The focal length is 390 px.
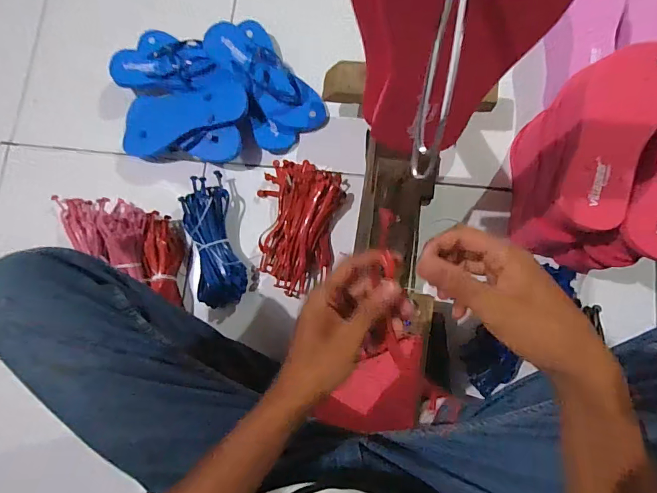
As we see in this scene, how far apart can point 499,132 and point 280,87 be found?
401 mm

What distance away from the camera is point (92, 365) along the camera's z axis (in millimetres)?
371

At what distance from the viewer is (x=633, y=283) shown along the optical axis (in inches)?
25.32

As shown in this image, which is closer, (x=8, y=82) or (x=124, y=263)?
(x=124, y=263)

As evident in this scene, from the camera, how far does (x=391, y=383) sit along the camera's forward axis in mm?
553

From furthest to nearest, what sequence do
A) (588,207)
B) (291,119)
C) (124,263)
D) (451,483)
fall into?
1. (291,119)
2. (124,263)
3. (588,207)
4. (451,483)

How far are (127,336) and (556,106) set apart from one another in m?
0.613

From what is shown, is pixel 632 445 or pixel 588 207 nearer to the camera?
pixel 632 445

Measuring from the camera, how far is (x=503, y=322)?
261mm

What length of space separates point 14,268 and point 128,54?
1.728ft

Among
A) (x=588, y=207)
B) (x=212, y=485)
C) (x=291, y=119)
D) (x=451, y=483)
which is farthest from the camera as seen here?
(x=291, y=119)

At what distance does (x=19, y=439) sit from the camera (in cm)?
79.8

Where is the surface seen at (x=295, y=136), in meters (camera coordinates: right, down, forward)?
(-0.061, -0.204, 0.726)

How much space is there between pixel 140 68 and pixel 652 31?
0.861 m

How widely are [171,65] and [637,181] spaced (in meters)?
0.732

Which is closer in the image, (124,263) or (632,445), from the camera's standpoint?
(632,445)

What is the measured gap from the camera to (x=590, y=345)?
0.249 m

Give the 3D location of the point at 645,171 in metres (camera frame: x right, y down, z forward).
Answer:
(0.372, -0.088, 0.461)

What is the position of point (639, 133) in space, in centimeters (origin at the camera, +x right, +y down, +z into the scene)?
(36.7, -13.4, 46.5)

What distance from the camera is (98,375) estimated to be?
0.374 m

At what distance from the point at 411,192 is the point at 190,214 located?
1.261 feet

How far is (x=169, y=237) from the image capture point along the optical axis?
0.682m

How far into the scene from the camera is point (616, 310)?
0.641 m
